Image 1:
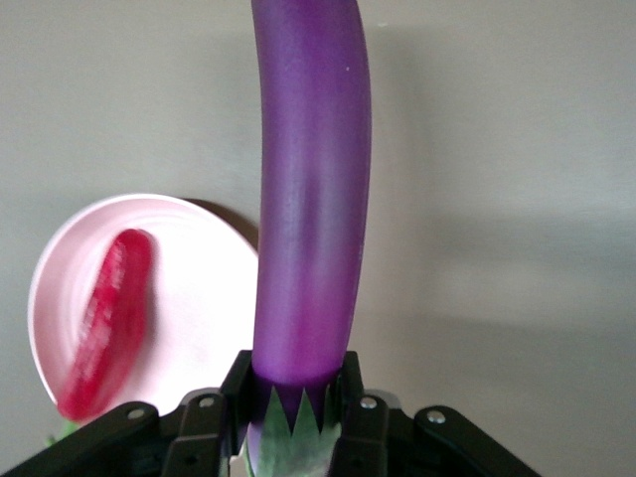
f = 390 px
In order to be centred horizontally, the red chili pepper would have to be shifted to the right.
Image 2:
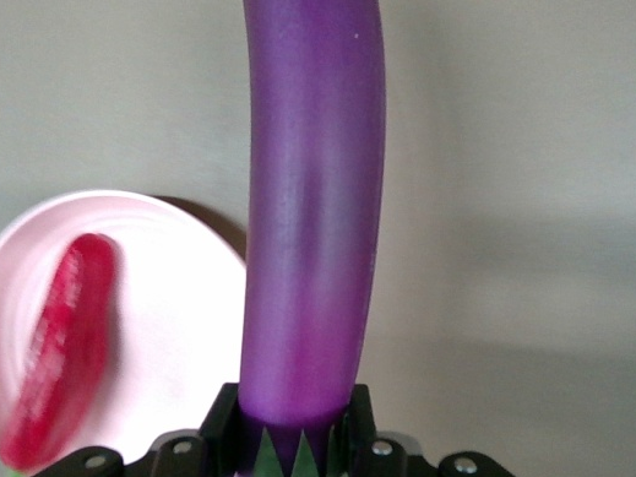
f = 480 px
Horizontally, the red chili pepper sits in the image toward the left.
